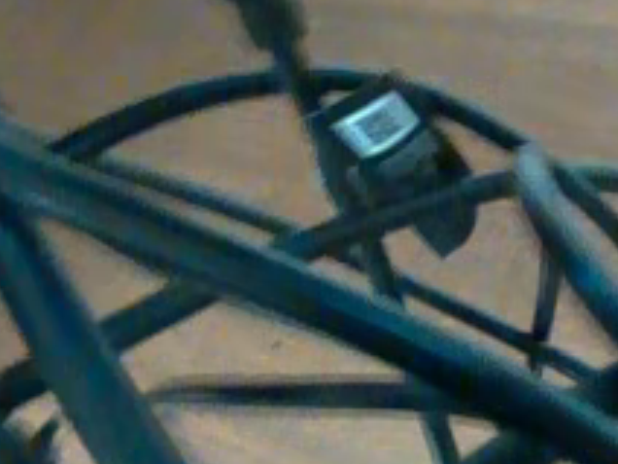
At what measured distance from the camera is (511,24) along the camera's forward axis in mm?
481

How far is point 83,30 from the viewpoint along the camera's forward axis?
2.404 feet

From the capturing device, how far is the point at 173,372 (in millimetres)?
516

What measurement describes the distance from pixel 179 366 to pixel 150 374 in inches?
0.75

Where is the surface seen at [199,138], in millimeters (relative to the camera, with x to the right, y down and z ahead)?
(-62, -56, 592)

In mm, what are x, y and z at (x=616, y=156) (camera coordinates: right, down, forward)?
(138, -34, 407)

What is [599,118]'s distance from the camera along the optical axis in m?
0.421

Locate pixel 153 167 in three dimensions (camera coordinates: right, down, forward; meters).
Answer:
(-0.090, -0.039, 0.601)

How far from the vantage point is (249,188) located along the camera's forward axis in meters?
0.544

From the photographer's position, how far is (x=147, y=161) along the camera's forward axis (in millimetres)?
613

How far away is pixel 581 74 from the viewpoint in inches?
17.25

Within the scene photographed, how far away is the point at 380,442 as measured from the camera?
0.418 meters

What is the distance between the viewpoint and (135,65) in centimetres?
67.1
